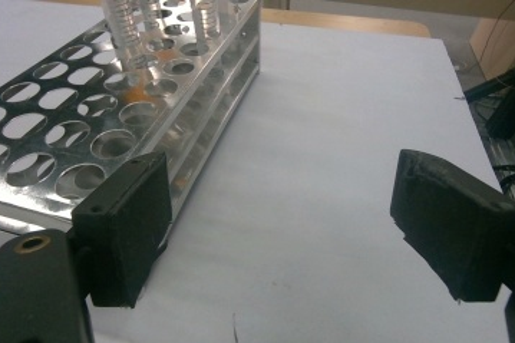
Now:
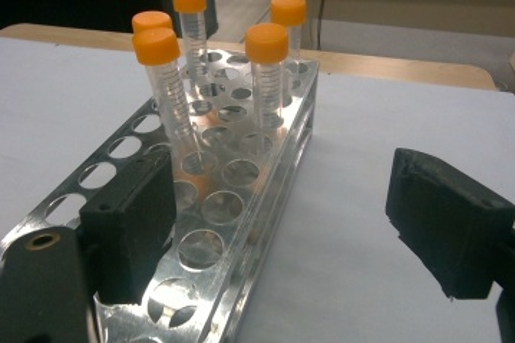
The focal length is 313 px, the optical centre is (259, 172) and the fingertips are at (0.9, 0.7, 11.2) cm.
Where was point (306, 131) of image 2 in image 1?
[252, 65]
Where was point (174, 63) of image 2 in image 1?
out of view
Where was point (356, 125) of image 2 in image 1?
[301, 64]
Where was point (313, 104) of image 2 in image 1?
[257, 38]
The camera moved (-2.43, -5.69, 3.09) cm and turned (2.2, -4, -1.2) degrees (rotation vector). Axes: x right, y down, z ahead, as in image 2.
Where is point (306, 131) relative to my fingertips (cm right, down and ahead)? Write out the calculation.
In image 1: (252, 65)
Lens distortion: small
Corrected for the turn = (252, 65) rotated by (-2.2, 4, 1.2) degrees = (276, 78)
Disparity in y = 78 - 131 = -53 px
Pixels from centre = 78 - 172 = -94 px
Depth = (focal length * move down - pixels from centre * move ahead) / disparity = (313 * (-5.69) - (-94) * 3.09) / (-53) = (-1780.97 - (-290.46)) / (-53) = -1490.51 / (-53) = 28.1 cm
Right of the camera = (x - centre x) * depth / focal length = (306 - 259) * 28.1 / 313 = 4.2 cm
Down from the camera = (y - centre y) * depth / focal length = (131 - 172) * 28.1 / 313 = -3.7 cm
From the fingertips = (right, down, depth) - fingertips = (4.2, -3.7, 28.1) - (0.9, 0.7, 11.2) = (3.3, -4.4, 16.9) cm
Would the fingertips close on that exact spot? no
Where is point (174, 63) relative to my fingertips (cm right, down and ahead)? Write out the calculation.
In image 1: out of view, so can't triangulate
Estimated depth ~ 15.5 cm
Right of the camera = (x - centre x) * depth / focal length = (174 - 259) * 15.5 / 313 = -4.2 cm
Down from the camera = (y - centre y) * depth / focal length = (63 - 172) * 15.5 / 313 = -5.4 cm
From the fingertips = (right, down, depth) - fingertips = (-4.2, -5.4, 15.5) - (0.9, 0.7, 11.2) = (-5.1, -6.1, 4.3) cm
Would the fingertips close on that exact spot? no
